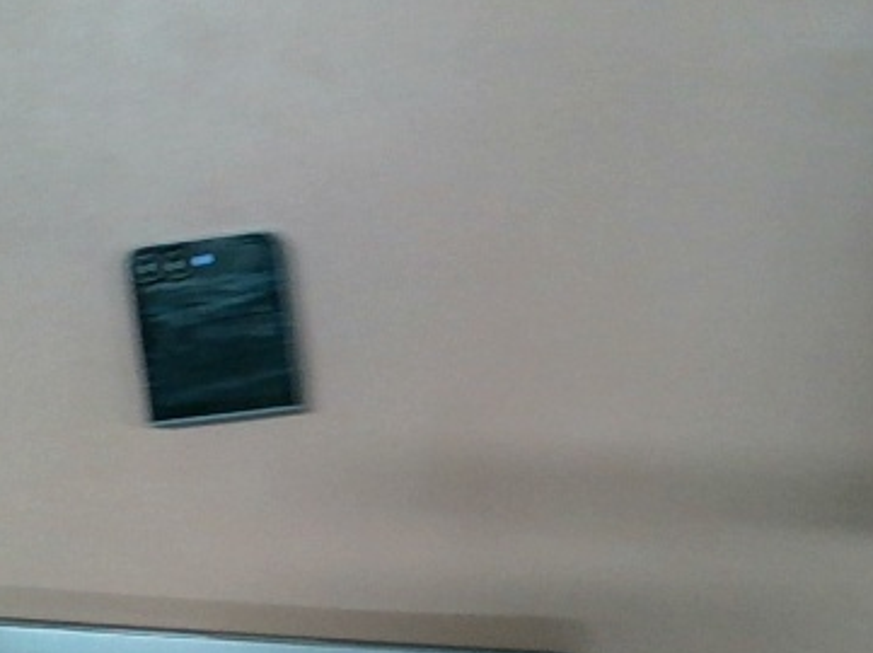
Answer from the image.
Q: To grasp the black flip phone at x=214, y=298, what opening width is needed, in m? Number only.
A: 0.071
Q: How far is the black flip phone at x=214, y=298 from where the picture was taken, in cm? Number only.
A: 43.6
